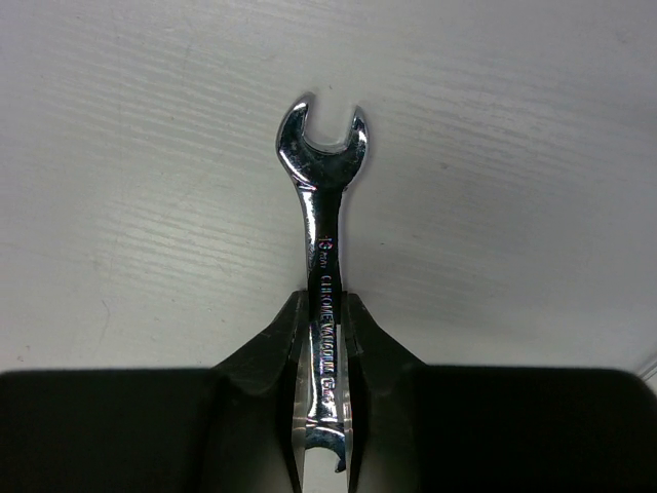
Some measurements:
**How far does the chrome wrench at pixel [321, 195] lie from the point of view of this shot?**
5.1in.

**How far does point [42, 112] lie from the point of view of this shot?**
4.9in.

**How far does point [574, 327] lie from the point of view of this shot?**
5.9in.

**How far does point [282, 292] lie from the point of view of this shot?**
5.8in.

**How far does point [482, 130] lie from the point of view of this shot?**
4.8in.

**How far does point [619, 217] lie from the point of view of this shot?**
5.2in.

